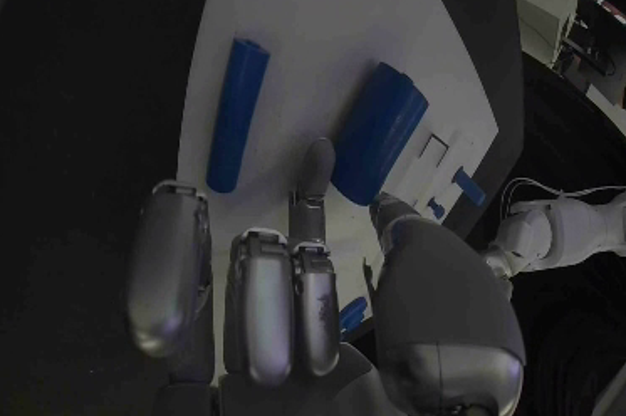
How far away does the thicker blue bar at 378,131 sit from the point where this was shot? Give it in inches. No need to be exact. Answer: 4 in
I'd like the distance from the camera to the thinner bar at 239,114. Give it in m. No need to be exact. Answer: 0.07 m
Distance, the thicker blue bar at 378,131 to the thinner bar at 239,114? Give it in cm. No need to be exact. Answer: 7 cm
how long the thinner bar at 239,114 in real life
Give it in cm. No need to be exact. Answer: 5 cm
